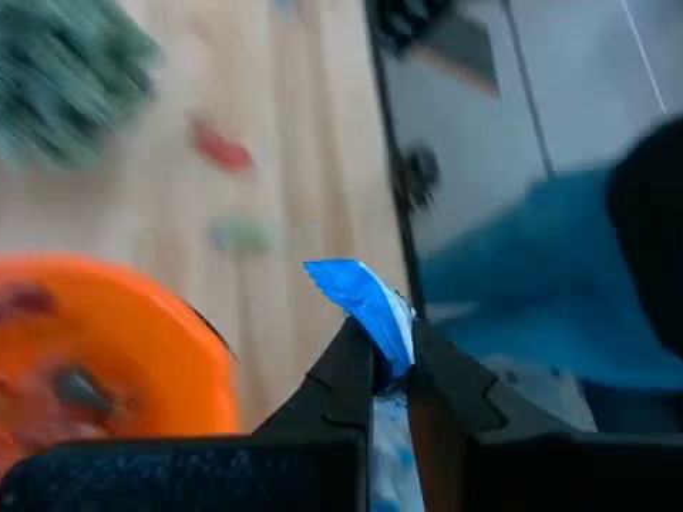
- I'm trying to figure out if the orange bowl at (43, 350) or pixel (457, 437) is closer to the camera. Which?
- Pixel (457, 437)
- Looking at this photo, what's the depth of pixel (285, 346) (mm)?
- 404 mm
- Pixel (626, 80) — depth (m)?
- 3.255 m
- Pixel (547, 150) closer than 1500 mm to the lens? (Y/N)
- N
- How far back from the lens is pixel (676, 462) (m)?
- 0.035 m
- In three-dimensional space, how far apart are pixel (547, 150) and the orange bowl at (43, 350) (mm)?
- 2650 mm
